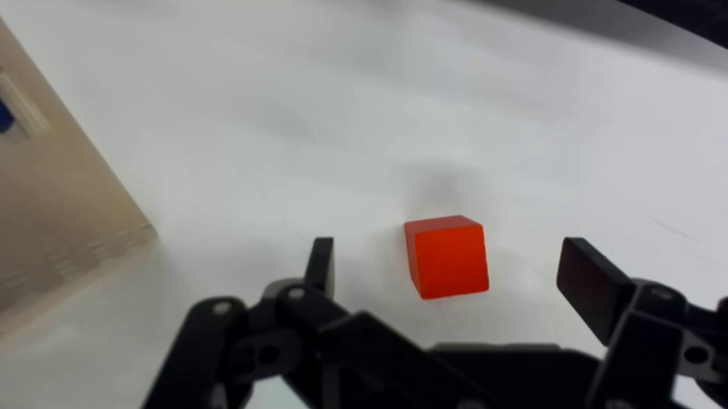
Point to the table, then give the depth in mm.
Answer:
(284, 142), 190 mm

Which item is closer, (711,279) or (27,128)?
(27,128)

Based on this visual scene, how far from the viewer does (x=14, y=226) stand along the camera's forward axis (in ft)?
0.613

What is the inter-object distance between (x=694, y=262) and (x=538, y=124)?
0.354 feet

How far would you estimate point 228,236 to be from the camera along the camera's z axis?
0.636ft

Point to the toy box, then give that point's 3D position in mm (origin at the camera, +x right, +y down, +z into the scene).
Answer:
(63, 211), at (-136, 2, 187)

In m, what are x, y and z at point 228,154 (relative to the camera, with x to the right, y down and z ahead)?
(-0.062, -0.023, 0.189)

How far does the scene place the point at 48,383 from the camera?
19.7 centimetres

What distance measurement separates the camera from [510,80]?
19.3cm

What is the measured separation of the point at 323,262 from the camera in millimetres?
135

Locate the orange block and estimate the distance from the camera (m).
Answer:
(449, 264), 0.169 m

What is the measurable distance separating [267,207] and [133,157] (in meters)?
0.063

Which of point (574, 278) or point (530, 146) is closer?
point (574, 278)

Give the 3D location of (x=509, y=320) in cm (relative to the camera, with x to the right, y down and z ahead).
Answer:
(7.1, 5.7, 20.7)

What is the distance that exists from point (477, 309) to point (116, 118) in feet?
0.620

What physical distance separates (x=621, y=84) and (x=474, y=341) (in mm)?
142

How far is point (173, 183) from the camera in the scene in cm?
19.0

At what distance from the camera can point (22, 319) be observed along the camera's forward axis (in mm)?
192

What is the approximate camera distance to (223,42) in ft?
0.602

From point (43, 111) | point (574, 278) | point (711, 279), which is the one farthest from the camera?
point (711, 279)
